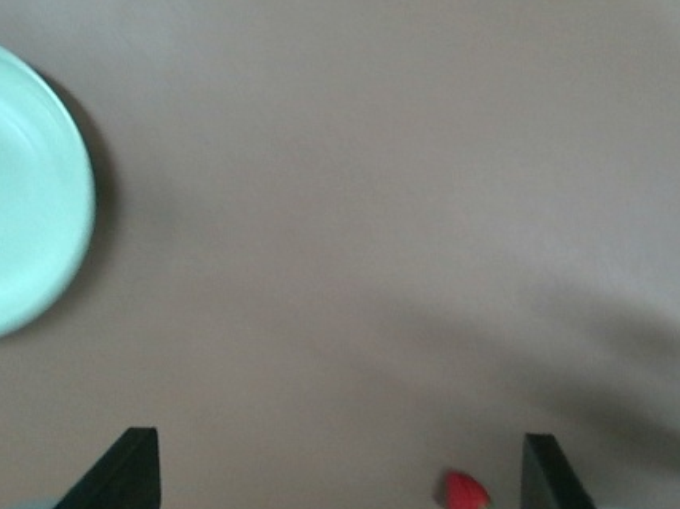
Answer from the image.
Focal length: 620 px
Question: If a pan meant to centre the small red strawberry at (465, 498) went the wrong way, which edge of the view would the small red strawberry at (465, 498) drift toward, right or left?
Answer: right

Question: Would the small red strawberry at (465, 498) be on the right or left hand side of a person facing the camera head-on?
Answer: left

